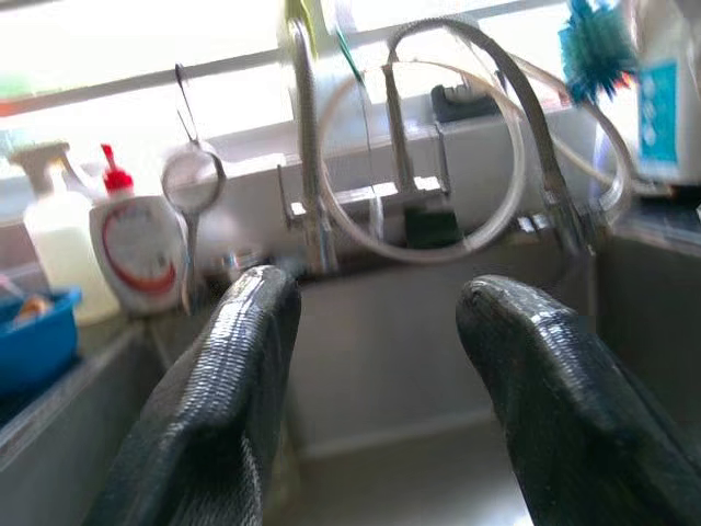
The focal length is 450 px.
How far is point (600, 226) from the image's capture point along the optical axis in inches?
15.55

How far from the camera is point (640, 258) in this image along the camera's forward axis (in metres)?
0.439

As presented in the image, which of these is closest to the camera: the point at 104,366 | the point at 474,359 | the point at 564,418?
the point at 564,418

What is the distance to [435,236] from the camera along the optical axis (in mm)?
518

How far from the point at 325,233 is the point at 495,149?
31.9 cm

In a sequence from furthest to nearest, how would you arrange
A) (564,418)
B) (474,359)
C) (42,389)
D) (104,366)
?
(104,366) → (42,389) → (474,359) → (564,418)

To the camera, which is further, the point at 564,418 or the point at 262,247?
the point at 262,247

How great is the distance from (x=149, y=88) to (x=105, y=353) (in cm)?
31.9

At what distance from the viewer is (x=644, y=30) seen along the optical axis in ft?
1.490

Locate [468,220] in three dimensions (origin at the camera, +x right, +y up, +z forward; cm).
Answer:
(14.3, 5.1, 56.3)

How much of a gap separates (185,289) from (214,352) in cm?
47.5

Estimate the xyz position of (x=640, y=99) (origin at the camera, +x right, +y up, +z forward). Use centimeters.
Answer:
(32.4, 18.5, 49.9)

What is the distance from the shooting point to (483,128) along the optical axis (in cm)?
54.3

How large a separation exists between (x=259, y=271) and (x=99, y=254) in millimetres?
470

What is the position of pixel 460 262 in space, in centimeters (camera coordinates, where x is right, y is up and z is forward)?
(12.2, -0.2, 51.6)

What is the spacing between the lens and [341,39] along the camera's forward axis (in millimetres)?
507

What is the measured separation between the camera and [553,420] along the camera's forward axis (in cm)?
6.3

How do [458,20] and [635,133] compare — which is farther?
[635,133]

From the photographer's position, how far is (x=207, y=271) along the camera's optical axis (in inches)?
20.21

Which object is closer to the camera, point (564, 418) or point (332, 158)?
point (564, 418)

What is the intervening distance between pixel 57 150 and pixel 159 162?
0.352 feet

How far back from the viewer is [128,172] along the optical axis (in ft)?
1.627

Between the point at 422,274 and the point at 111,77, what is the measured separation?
444 millimetres
